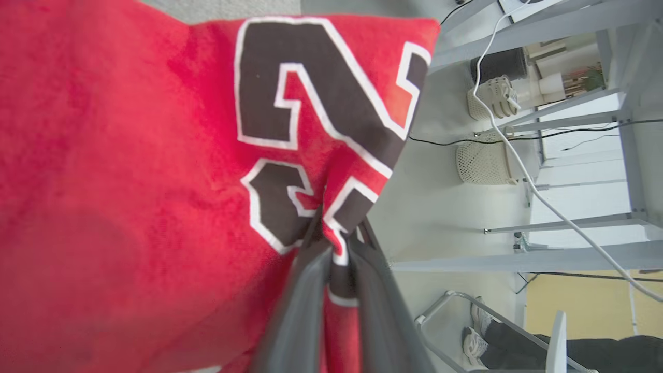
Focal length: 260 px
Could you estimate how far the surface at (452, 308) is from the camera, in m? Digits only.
1.31
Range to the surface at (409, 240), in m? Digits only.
1.16
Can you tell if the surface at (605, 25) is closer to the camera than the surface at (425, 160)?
Yes.
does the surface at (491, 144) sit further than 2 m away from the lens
No.
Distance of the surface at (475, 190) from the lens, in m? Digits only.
1.66
